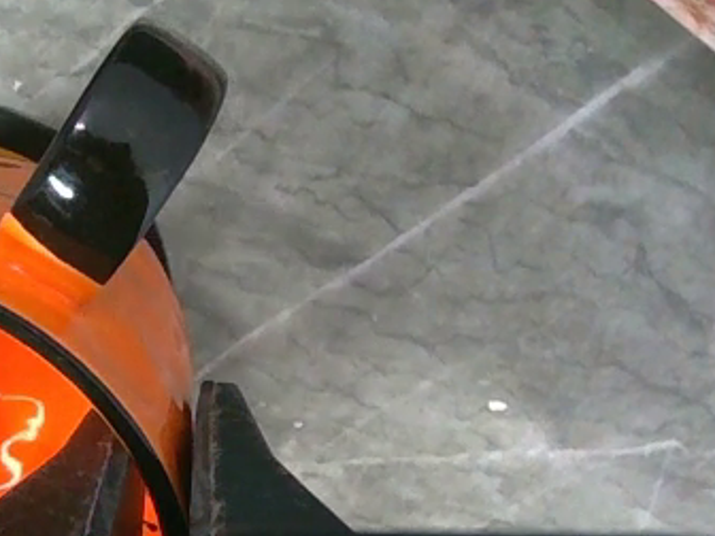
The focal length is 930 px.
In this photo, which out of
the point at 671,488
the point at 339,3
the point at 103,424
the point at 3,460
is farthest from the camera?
the point at 671,488

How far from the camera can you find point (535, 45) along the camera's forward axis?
0.680ft

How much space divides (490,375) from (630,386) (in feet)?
0.113

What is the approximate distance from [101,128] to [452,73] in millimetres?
118

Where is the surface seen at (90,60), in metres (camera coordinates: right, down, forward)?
(-0.058, -0.045, 0.194)

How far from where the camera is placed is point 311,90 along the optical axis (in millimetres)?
203

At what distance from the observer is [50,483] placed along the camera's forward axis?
9.3 centimetres

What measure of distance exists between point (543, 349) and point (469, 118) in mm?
59

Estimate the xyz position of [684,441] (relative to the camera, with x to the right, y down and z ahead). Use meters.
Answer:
(0.079, 0.043, 0.241)

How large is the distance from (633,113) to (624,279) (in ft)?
0.126

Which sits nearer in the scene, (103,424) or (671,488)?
(103,424)

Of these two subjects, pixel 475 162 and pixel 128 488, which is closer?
pixel 128 488

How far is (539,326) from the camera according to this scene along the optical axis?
0.227 metres

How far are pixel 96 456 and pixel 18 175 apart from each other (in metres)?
0.070

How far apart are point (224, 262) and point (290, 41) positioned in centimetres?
5.2

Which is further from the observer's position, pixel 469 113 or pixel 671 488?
pixel 671 488

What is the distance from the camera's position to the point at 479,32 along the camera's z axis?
8.06 inches

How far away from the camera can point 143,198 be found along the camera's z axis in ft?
0.346

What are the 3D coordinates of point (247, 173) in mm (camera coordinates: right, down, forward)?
(-25, -21, 207)

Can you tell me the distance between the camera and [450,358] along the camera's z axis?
0.226 m

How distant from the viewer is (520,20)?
0.205 m

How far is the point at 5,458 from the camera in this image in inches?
6.49

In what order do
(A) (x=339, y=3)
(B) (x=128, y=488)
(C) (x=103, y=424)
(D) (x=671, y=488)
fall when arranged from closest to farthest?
1. (B) (x=128, y=488)
2. (C) (x=103, y=424)
3. (A) (x=339, y=3)
4. (D) (x=671, y=488)
